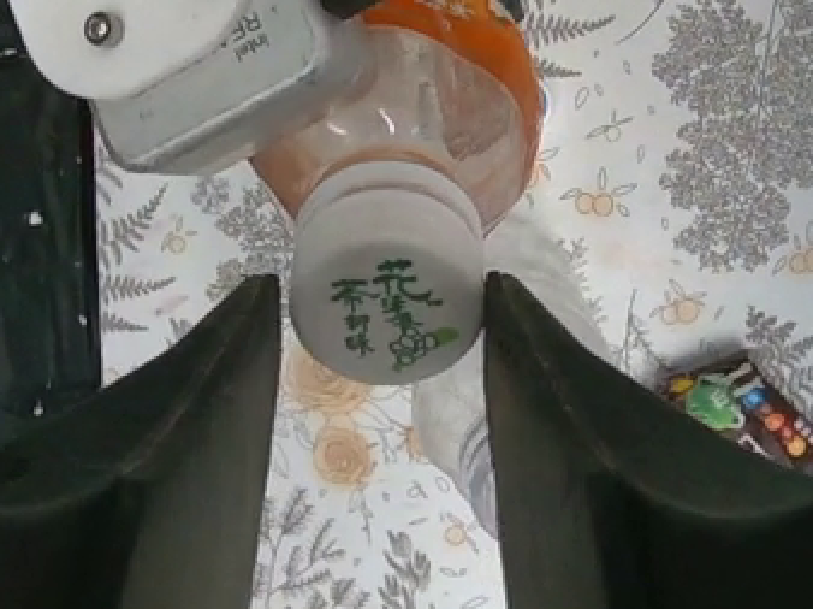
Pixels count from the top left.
relative to the white cap near (386, 290), is the bottle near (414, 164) down or up in the photo -> up
Does the white cap near (386, 290) span less than 4 cm in width? Answer yes or no. -> yes
